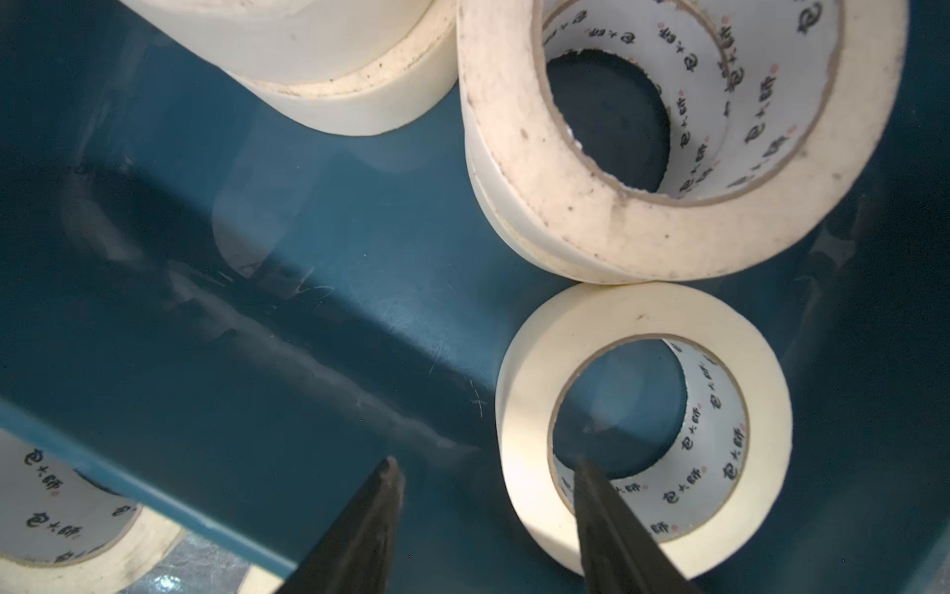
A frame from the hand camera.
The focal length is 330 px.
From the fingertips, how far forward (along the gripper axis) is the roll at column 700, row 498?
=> 2.6 cm
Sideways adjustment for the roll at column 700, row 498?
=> 9.0 cm right
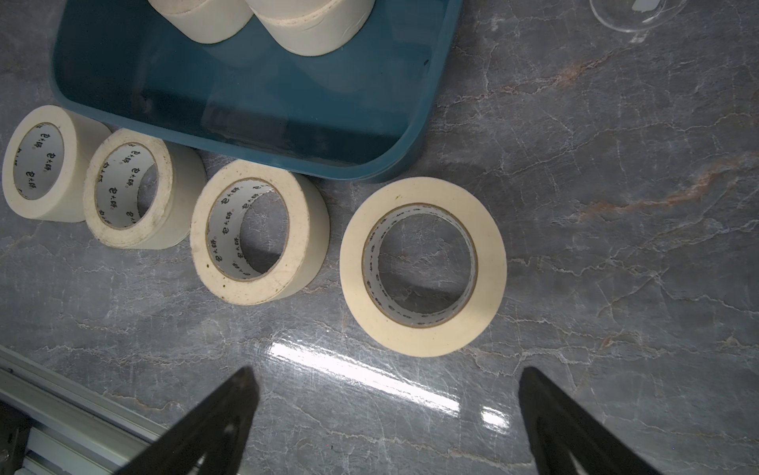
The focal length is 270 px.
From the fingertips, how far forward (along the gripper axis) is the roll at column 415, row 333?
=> 7.0 cm
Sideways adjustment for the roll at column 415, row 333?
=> 2.0 cm right
